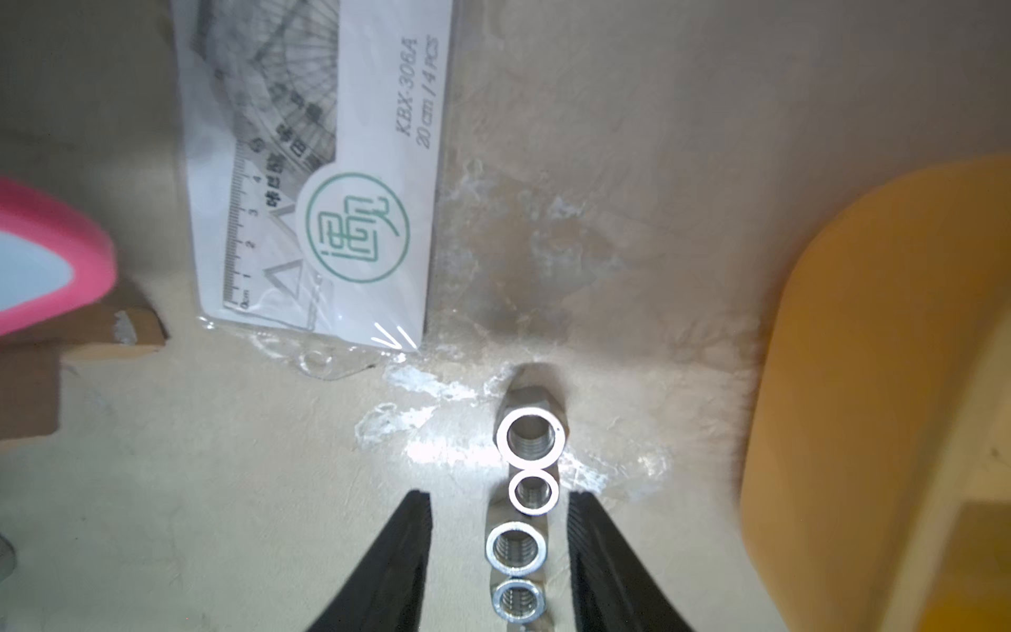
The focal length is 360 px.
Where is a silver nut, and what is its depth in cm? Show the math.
Pixel: (531, 415)
Opposite edges: (495, 427), (565, 427)
Apparent size = 565 - 495 = 70 px
Physical size ≈ 2.5 cm
Depth = focal length · physical size / apparent size = 360 · 2.5 / 70 = 12.9 cm
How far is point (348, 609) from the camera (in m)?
0.060
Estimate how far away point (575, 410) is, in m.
0.133
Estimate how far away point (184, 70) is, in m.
0.105
